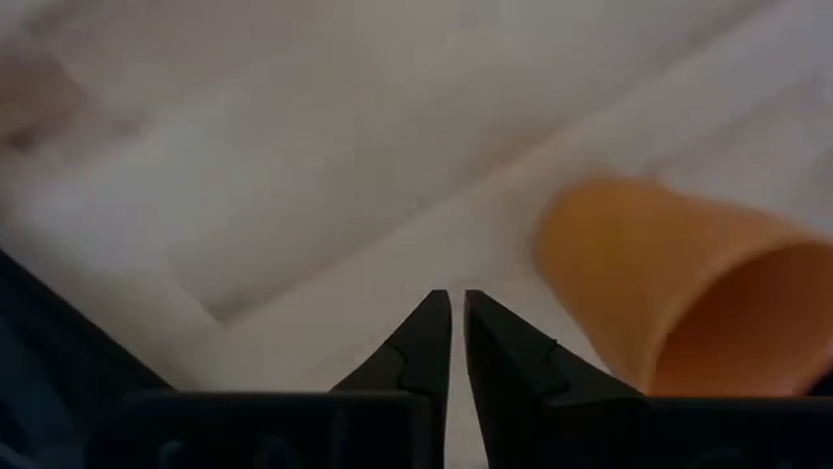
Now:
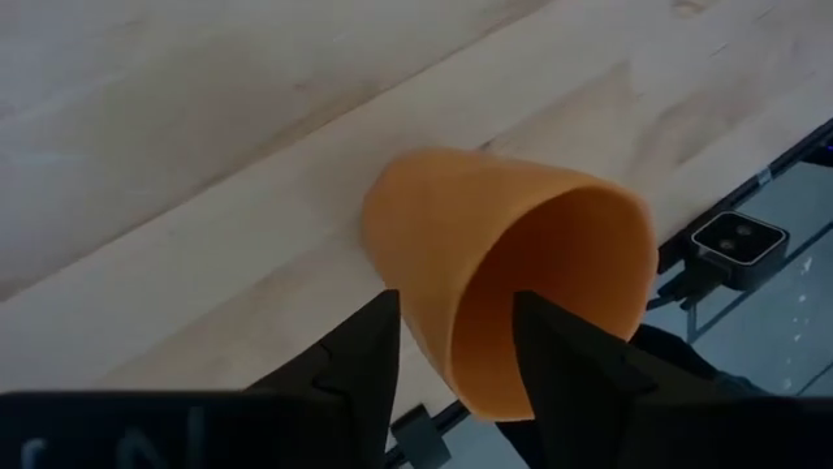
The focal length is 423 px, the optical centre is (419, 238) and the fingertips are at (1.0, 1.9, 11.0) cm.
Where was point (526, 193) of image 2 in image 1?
[728, 242]
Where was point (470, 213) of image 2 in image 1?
[667, 260]
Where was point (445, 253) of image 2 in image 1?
[643, 295]
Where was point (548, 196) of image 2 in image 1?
[750, 247]
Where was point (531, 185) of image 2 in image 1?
[732, 234]
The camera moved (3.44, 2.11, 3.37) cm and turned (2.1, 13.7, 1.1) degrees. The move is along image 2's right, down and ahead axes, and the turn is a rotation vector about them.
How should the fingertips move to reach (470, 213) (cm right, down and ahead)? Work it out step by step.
Same point in image 1: (667, 260)
Lens distortion: small
Without the rotation = (667, 260) rotated by (-2.1, -13.7, -1.1) degrees = (547, 269)
Disparity in x = 547 − 470 = 77 px
Pixels from centre = 547 − 419 = 128 px
Depth = (focal length × move right − pixels from centre × move ahead) ÷ disparity = (423 × 3.44 − 128 × 3.37) ÷ 77 = (1455.12 − 431.36) ÷ 77 = 1023.76 ÷ 77 = 13.3 cm
Right of the camera = (x − centre x) × depth ÷ focal length = (470 − 419) × 13.3 ÷ 423 = 1.6 cm
Down from the camera = (y − centre y) × depth ÷ focal length = (213 − 238) × 13.3 ÷ 423 = -0.8 cm
From the fingertips = (right, down, depth) − fingertips = (1.6, -0.8, 13.3) − (1.0, 1.9, 11.0) = (0.6, -2.7, 2.3) cm
Between the fingers? no
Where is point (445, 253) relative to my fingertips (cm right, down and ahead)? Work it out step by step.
Same point in image 1: (643, 295)
Lens distortion: small
Without the rotation = (643, 295) rotated by (-2.1, -13.7, -1.1) degrees = (528, 302)
Disparity in x = 528 − 445 = 83 px
Pixels from centre = 528 − 419 = 109 px
Depth = (focal length × move right − pixels from centre × move ahead) ÷ disparity = (423 × 3.44 − 109 × 3.37) ÷ 83 = (1455.12 − 367.33) ÷ 83 = 1087.79 ÷ 83 = 13.1 cm
Right of the camera = (x − centre x) × depth ÷ focal length = (445 − 419) × 13.1 ÷ 423 = 0.8 cm
Down from the camera = (y − centre y) × depth ÷ focal length = (253 − 238) × 13.1 ÷ 423 = 0.5 cm
From the fingertips = (right, down, depth) − fingertips = (0.8, 0.5, 13.1) − (1.0, 1.9, 11.0) = (-0.2, -1.4, 2.1) cm
Between the fingers? no
